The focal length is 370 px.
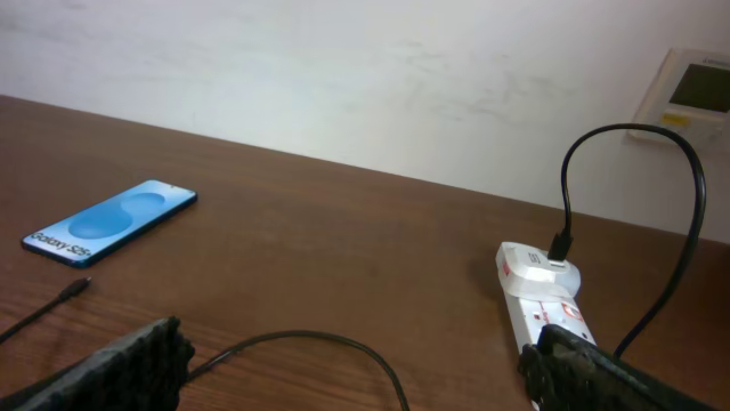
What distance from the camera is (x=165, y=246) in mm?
377

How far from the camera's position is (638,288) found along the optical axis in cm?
45.2

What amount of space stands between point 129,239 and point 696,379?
557 mm

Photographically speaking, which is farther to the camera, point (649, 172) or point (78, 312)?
point (649, 172)

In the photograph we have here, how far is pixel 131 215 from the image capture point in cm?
40.0

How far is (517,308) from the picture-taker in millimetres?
350

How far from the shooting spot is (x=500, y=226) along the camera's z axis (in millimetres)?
531

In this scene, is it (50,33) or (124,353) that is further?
(50,33)

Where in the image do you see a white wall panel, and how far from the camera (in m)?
(696, 91), 0.501 m

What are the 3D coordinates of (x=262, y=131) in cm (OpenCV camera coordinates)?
(-16.8, -12.4, 62.9)

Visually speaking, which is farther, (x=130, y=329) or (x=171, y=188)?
(x=171, y=188)

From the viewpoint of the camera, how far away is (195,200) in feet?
1.51

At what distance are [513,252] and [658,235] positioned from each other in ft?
1.32

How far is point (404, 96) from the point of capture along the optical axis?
1.874 feet

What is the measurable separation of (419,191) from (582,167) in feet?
0.86

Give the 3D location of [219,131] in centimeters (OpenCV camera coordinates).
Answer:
(-24.6, -12.6, 63.9)

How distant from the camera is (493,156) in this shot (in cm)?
59.5

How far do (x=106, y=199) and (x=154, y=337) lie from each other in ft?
1.43
